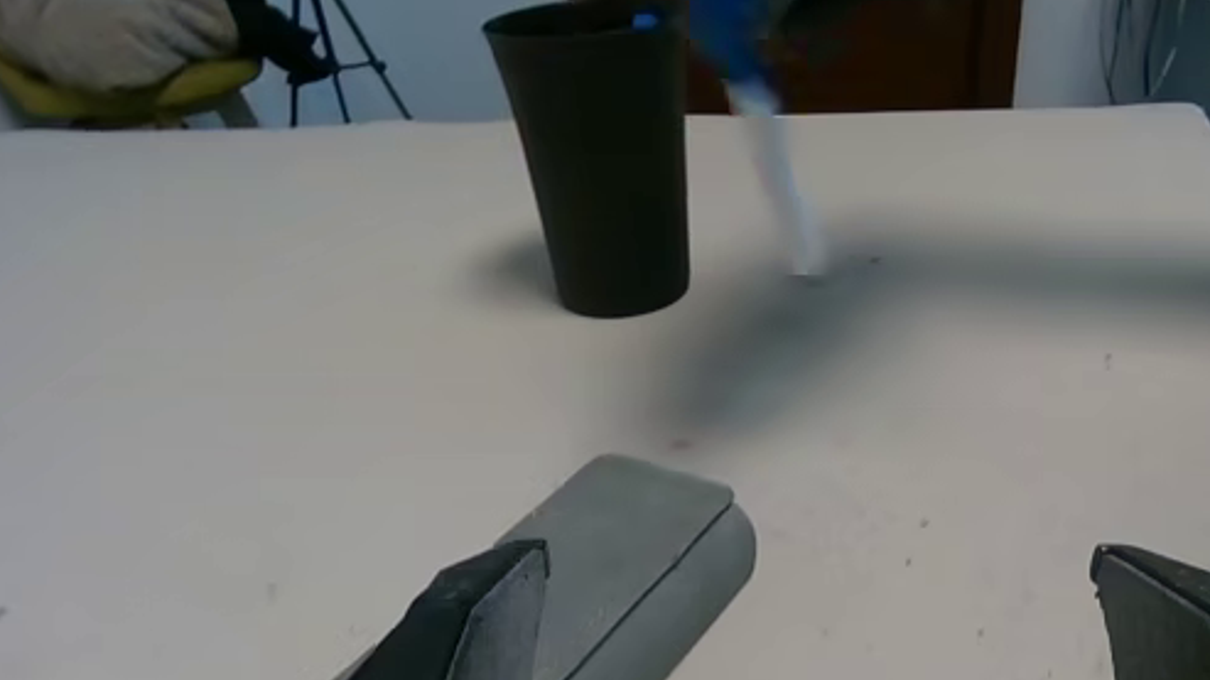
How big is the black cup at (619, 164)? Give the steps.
True span ~ 13.2 cm
Opposite edges: (573, 0), (660, 307)
Apparent span = sqrt((660 - 573)**2 + (307 - 0)**2) = 319 px
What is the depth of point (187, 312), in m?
0.46
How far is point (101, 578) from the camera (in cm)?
29.2
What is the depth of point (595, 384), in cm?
36.6
